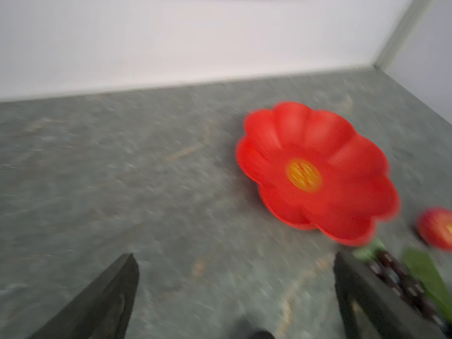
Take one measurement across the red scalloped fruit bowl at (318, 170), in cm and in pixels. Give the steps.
True size: about 24.8 cm
Edge pixels: (238, 144), (399, 199)
Size in pixels = sqrt((399 - 238)^2 + (199 - 144)^2) = 170 px
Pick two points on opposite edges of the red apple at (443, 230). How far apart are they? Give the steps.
True size: about 5.3 cm
Edge pixels: (438, 247), (450, 211)
Size in pixels = sqrt((450 - 438)^2 + (247 - 211)^2) = 38 px
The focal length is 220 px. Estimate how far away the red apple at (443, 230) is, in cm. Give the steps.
Distance from the camera = focal length * true size / size in pixels = 220 * 5.3 / 38 = 30.7 cm
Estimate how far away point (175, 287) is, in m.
0.26
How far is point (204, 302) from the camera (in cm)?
25.6
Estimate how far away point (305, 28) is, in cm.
57.8
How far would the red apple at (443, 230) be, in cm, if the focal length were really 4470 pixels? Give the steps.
Distance from the camera = focal length * true size / size in pixels = 4470 * 5.3 / 38 = 623.4 cm
